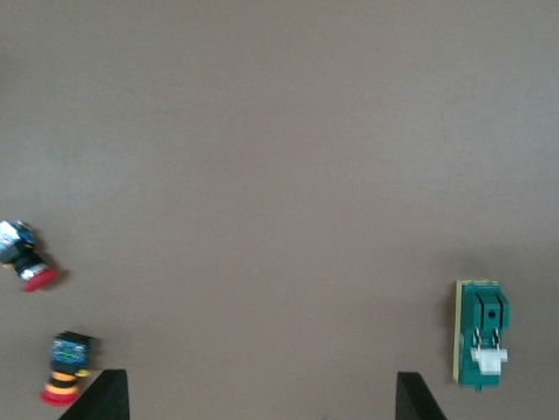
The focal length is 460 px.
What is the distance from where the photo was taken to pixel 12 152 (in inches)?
20.54

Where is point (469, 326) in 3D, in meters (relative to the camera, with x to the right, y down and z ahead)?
(0.214, 0.131, 0.502)

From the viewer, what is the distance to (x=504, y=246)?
0.541 metres

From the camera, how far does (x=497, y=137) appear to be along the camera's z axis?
538mm

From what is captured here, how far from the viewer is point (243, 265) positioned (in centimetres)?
53.2

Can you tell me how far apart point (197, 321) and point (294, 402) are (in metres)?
0.151

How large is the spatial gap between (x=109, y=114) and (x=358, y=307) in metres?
0.364

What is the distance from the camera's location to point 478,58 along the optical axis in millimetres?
535

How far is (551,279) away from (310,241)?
0.300 m

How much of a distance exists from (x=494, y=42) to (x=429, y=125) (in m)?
0.125

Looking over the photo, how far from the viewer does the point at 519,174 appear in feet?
1.770

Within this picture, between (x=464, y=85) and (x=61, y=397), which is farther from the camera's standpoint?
(x=464, y=85)

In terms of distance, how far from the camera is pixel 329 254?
1.754 ft

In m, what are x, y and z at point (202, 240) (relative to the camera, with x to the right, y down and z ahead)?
(-0.089, 0.036, 0.530)

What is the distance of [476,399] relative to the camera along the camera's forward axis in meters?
0.542

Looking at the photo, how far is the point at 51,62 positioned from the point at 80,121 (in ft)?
0.238

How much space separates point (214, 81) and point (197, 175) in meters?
0.109

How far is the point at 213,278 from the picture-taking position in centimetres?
53.1

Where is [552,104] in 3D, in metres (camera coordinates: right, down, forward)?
(0.328, -0.127, 0.539)
